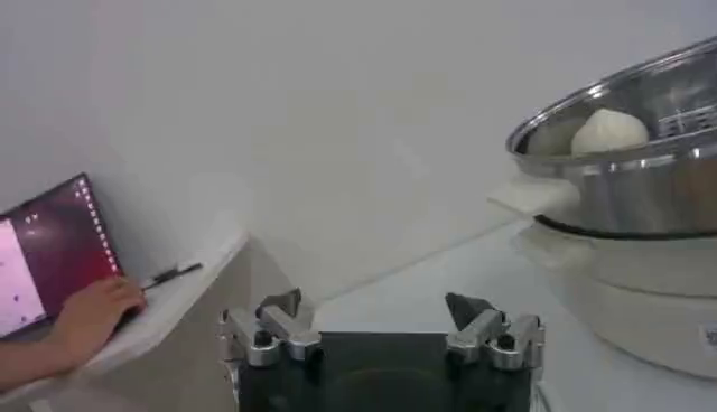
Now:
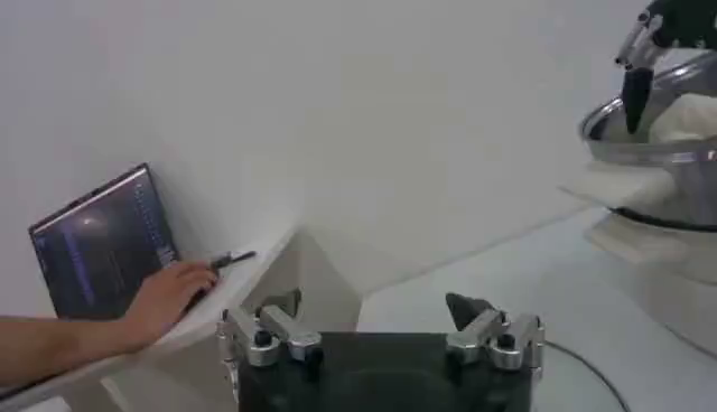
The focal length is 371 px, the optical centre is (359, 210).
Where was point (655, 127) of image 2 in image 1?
[576, 141]
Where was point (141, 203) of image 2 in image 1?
[82, 214]
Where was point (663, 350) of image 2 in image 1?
[584, 349]
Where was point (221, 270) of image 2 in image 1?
[160, 285]
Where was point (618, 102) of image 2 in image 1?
[543, 117]
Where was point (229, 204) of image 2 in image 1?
[175, 214]
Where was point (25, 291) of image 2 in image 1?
out of view
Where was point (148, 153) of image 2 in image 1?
[87, 162]
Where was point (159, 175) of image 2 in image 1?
[99, 184]
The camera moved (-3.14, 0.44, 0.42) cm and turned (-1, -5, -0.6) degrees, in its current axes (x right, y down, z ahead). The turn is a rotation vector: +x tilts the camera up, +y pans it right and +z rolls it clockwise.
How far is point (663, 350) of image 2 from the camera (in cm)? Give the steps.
Same point in image 1: (584, 349)
Lens distortion: small
With the camera's turn undone = (584, 349) rotated by (1, 5, 0.6) degrees = (628, 352)
Parallax in x = 628 − 663 = -35 px
Pixels from centre = 628 − 359 = 269 px
Depth = (focal length × move right − pixels from centre × move ahead) / parallax = (371 × (-3.14) − 269 × 0.42) / (-35) = (-1164.94 − 112.98) / (-35) = -1277.92 / (-35) = 36.5 cm
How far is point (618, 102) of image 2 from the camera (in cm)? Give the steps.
Same point in image 1: (543, 117)
Lens distortion: small
With the camera's turn undone = (543, 117) rotated by (1, 5, 0.6) degrees = (587, 107)
Parallax in x = 587 − 618 = -31 px
Pixels from centre = 587 − 359 = 228 px
Depth = (focal length × move right − pixels from centre × move ahead) / parallax = (371 × (-3.14) − 228 × 0.42) / (-31) = (-1164.94 − 95.76) / (-31) = -1260.7 / (-31) = 40.7 cm
